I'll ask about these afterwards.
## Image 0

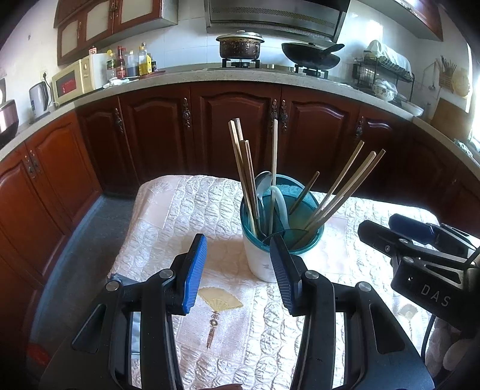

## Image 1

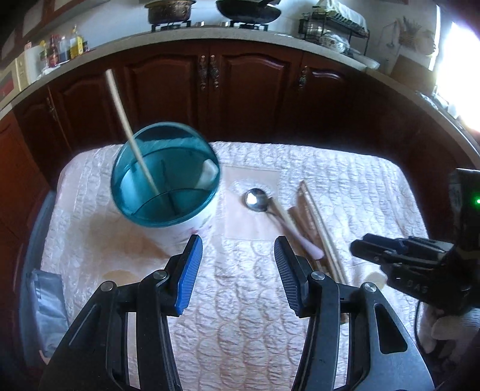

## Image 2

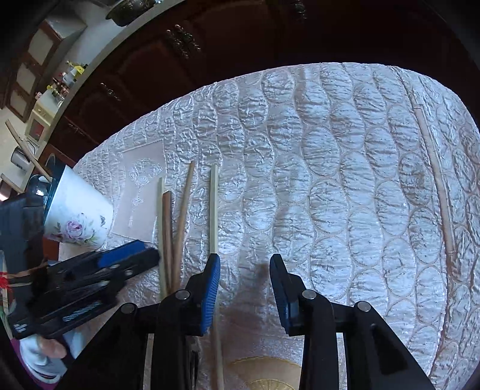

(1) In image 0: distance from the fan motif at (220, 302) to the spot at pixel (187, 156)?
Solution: approx. 80.0 centimetres
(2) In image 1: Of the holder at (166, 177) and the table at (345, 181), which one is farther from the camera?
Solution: the table
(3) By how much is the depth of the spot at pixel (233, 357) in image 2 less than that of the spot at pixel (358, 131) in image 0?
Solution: 63.2 centimetres
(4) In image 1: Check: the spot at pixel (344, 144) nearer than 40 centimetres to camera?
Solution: no
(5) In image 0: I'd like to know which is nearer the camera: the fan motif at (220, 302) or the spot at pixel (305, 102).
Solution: the fan motif at (220, 302)
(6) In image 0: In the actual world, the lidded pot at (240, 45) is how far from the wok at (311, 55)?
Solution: approx. 35.7 centimetres
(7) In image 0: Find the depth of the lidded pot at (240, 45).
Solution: approx. 67.9 centimetres
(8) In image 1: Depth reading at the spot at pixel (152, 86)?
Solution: approx. 61.3 centimetres
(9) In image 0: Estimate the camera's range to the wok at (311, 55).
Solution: approx. 66.6 centimetres
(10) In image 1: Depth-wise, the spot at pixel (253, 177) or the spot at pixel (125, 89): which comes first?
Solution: the spot at pixel (253, 177)
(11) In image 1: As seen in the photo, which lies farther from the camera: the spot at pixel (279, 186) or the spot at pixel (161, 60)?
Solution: the spot at pixel (161, 60)
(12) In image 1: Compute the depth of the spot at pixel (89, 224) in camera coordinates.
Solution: approx. 24.4 centimetres
